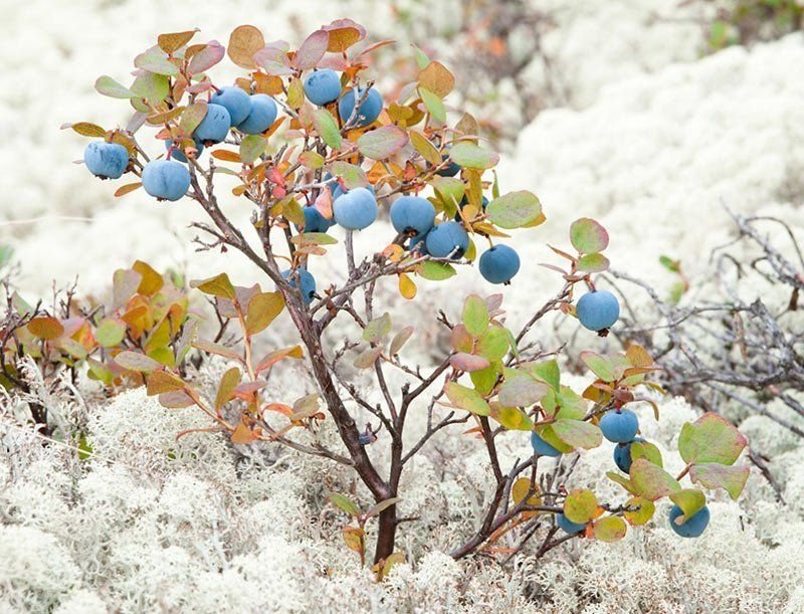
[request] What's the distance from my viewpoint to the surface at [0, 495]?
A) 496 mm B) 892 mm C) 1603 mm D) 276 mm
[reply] D
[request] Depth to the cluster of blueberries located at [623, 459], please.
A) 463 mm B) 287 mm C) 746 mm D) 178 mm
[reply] B
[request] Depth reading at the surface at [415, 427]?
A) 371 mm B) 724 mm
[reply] A
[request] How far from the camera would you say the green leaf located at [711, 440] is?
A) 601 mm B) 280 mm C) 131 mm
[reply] B
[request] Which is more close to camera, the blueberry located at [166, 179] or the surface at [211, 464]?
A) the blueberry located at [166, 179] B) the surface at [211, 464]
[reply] A
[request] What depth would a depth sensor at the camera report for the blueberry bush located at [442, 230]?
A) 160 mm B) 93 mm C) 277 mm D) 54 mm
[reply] C
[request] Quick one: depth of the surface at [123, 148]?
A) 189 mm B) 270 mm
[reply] B
